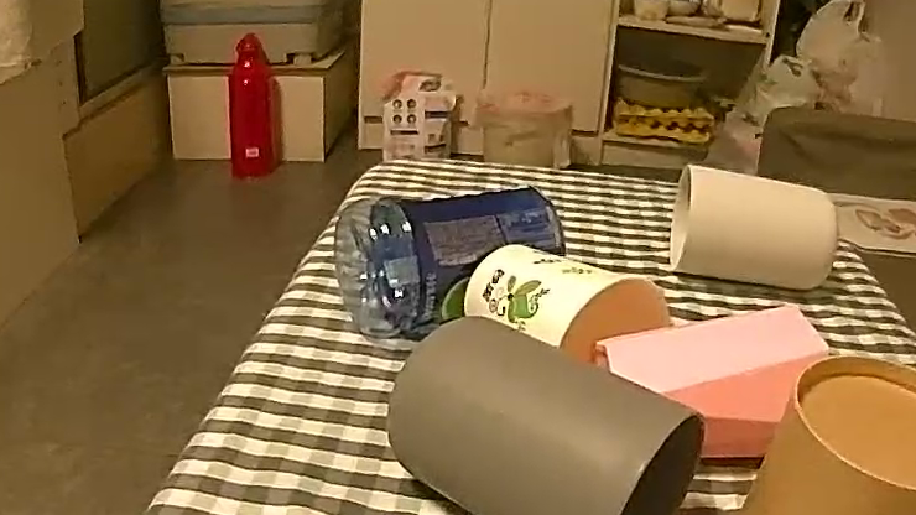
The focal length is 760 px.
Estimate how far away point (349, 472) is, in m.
0.303
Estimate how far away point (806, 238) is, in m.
0.442
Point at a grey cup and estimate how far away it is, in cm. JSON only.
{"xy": [551, 448], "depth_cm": 23.9}
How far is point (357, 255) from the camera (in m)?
0.372
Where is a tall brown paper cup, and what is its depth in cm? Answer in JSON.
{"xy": [880, 459], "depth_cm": 20.4}
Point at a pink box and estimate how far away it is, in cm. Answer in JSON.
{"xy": [737, 369], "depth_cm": 29.6}
